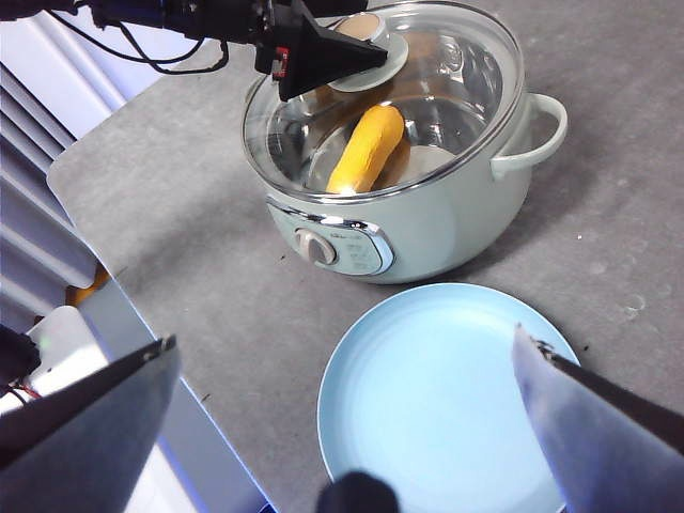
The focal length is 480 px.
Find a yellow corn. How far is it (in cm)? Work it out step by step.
Pixel: (378, 133)
Edge pixels: (349, 141), (384, 163)
Apparent size = √((384 − 349)² + (163 − 141)²) = 41 px
Real size ≈ 4.0 cm
Depth = focal length × real size / apparent size = 480 × 4.0 / 41 = 46.8 cm
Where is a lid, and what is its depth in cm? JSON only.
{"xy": [456, 88], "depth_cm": 46.6}
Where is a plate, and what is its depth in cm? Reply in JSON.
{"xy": [421, 410], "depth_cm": 37.6}
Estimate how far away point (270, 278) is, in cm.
50.4
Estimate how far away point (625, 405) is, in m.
0.094
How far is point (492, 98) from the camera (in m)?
0.403
